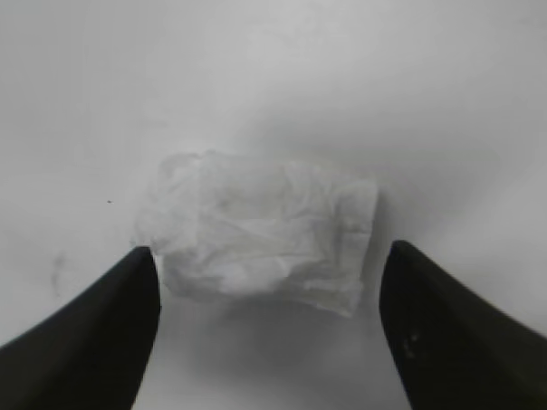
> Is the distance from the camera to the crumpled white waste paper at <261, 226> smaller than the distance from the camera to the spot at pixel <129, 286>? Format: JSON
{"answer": false}
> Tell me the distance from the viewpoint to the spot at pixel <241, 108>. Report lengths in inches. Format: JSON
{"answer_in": 5.6}
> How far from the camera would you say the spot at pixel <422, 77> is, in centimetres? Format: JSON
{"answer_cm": 13.3}
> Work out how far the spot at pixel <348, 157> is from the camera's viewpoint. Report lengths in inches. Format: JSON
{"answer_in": 5.5}
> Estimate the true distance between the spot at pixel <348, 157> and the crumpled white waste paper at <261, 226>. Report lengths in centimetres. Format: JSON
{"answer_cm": 3.6}
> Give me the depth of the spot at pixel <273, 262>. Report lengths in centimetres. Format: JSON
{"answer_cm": 13.0}
